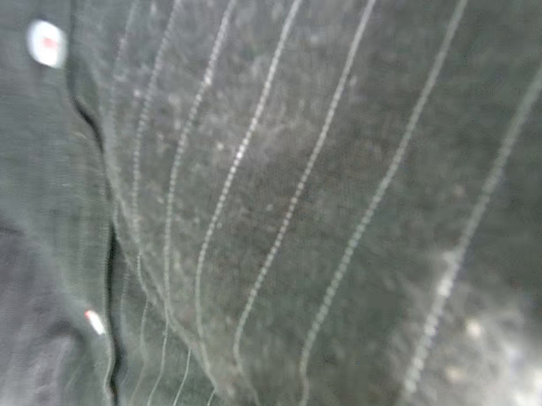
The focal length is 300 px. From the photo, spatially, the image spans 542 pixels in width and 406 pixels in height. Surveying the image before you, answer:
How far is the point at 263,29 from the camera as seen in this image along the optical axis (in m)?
0.061

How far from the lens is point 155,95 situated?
73mm

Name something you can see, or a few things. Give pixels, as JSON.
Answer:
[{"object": "shirt", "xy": [303, 215]}]

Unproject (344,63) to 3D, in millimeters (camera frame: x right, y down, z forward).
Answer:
(13, -24, 56)

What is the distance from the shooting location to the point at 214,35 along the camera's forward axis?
0.215 feet

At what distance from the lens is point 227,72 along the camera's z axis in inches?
2.58

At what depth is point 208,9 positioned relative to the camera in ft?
0.216

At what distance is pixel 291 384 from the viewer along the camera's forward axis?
0.227 feet

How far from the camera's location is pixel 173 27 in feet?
0.229

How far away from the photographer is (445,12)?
0.161 ft

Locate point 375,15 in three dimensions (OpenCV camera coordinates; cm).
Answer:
(1.8, -3.0, 5.3)
